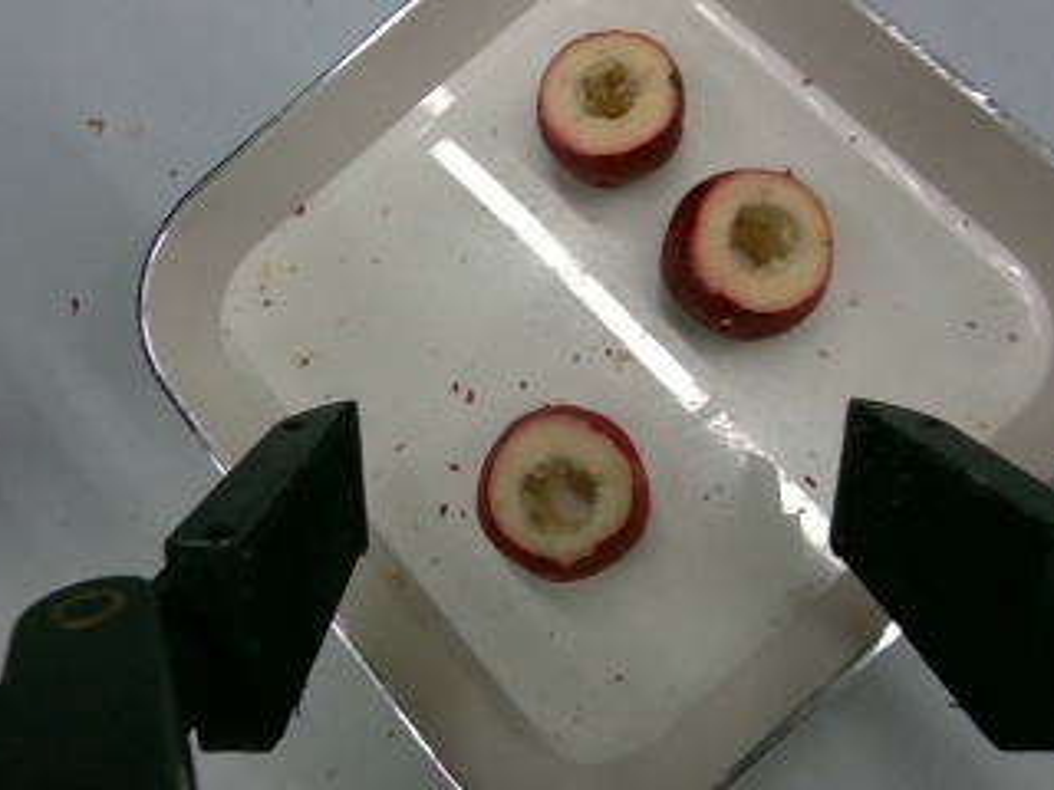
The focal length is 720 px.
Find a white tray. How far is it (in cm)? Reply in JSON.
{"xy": [393, 271], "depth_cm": 15.6}
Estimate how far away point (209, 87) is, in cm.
17.6
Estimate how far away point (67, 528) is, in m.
0.159
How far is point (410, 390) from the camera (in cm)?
15.0
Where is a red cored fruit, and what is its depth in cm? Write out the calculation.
Pixel: (564, 478)
Edges: (563, 406), (563, 580)
Size in pixels = 580 - 406 = 174 px
Actual size: about 3.0 cm
Depth = focal length * actual size / size in pixels = 720 * 3.0 / 174 = 12.4 cm
